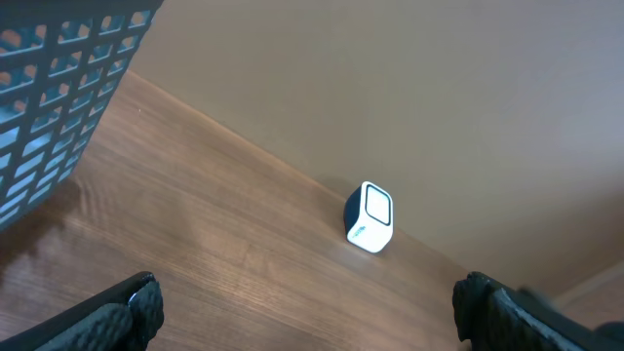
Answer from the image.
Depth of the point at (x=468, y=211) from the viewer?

77.9 centimetres

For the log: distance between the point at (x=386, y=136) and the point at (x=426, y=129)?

8.4 centimetres

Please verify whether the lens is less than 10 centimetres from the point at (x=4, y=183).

no

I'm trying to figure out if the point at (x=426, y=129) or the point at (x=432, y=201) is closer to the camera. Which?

the point at (x=426, y=129)

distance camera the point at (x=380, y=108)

64.3 centimetres

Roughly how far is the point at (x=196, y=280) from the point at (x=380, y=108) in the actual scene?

46.5 centimetres

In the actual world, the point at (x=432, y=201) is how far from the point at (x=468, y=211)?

9.9 centimetres

